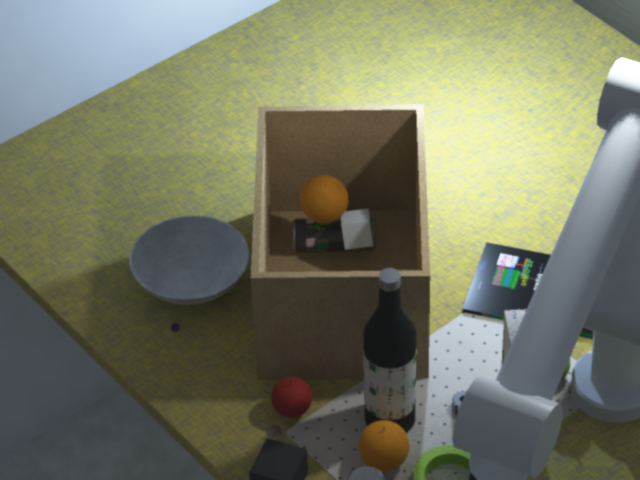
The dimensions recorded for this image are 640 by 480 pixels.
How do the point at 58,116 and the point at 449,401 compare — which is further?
the point at 58,116

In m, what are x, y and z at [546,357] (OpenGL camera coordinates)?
(0.283, -0.147, -2.725)

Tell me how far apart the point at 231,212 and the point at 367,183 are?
0.233 m

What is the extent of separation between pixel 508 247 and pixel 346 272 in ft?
1.397

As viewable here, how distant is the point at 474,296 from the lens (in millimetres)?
3423

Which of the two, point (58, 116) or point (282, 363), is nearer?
point (282, 363)

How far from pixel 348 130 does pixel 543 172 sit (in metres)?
0.380

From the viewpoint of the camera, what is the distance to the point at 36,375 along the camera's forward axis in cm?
412.6

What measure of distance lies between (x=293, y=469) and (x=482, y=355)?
0.392 metres

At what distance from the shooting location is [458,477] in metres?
3.171

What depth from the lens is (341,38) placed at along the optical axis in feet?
12.816

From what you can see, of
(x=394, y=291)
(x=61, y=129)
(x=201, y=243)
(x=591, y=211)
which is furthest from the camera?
(x=61, y=129)

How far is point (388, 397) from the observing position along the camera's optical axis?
3.168 m

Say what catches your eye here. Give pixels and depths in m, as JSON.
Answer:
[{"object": "block", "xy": [356, 229], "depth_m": 3.417}, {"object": "bowl", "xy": [189, 259], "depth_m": 3.505}]

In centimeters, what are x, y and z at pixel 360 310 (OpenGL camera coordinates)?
(6.0, -10.4, -321.0)

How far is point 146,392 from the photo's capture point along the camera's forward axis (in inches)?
130.22

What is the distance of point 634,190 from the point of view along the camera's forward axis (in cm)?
283.4

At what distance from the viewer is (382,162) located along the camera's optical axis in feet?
11.490
